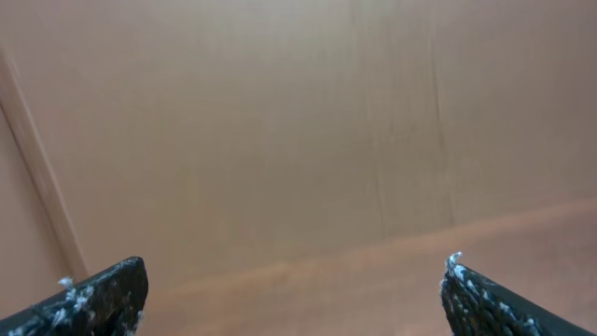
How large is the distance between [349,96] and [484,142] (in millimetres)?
298

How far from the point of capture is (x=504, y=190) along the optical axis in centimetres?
64.2

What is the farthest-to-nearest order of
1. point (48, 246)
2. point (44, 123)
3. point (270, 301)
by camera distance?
point (48, 246) > point (44, 123) > point (270, 301)

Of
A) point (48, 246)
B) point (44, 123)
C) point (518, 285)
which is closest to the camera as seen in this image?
point (518, 285)

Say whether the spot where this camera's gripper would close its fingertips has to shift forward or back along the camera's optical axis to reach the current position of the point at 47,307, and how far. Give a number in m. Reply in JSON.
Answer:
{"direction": "back", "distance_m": 0.032}

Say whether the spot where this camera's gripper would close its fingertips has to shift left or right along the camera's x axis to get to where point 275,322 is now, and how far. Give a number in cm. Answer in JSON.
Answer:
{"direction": "left", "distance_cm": 4.0}

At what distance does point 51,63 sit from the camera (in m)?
0.588

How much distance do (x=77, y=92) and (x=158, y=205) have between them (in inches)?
10.79

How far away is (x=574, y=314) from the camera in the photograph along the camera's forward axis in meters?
0.395

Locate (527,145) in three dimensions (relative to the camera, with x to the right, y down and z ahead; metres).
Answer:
(0.473, -0.048, 0.623)

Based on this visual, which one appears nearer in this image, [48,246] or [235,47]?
[235,47]

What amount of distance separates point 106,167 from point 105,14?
11.77 inches

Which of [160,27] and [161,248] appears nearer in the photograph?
[160,27]

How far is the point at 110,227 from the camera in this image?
659mm

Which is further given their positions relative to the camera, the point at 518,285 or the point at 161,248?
the point at 161,248

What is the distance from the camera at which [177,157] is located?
62.6 centimetres

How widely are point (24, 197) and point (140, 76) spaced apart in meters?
0.369

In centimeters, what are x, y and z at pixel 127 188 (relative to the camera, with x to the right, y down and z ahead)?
(-36.6, 4.2, 64.0)

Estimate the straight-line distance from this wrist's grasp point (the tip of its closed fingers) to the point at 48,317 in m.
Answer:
0.061

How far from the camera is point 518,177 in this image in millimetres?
636

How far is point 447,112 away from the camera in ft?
2.001

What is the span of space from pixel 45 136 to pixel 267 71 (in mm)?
478

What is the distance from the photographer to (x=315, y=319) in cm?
49.7

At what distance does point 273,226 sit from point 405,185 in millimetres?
294

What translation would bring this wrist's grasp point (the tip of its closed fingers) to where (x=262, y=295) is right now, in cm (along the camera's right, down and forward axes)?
(-7.2, 21.7, 50.3)

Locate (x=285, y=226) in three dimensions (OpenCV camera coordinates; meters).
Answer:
(-0.029, 0.125, 0.657)

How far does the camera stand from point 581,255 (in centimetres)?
49.5
